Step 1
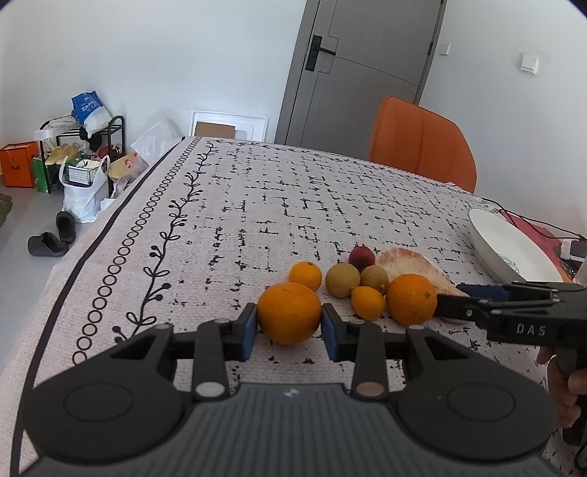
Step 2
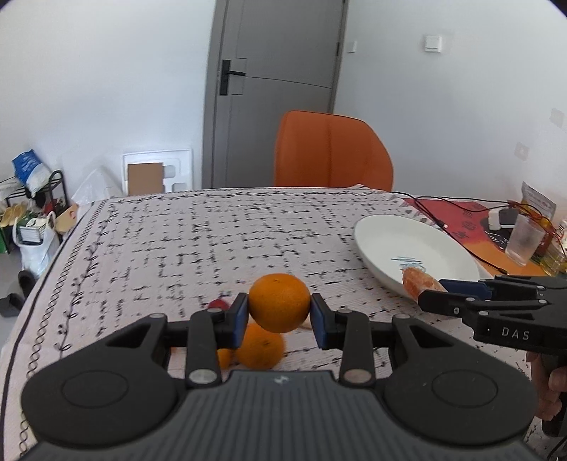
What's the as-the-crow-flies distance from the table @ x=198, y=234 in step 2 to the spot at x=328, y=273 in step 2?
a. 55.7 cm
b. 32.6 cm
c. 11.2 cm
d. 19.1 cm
d
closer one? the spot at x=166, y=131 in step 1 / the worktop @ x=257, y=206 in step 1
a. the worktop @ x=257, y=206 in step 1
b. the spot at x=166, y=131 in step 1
a
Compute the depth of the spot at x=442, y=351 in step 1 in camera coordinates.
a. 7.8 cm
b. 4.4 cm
a
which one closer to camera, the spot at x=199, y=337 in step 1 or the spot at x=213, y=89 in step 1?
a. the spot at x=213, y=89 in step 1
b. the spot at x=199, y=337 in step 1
b
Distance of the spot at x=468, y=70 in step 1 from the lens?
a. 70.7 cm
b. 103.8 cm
b
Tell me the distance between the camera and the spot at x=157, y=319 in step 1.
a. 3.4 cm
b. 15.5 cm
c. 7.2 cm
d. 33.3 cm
b
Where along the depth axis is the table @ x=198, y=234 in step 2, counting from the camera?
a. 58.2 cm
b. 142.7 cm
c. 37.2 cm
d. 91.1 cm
c
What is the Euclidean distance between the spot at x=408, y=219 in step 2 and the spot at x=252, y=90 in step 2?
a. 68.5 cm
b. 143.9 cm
b
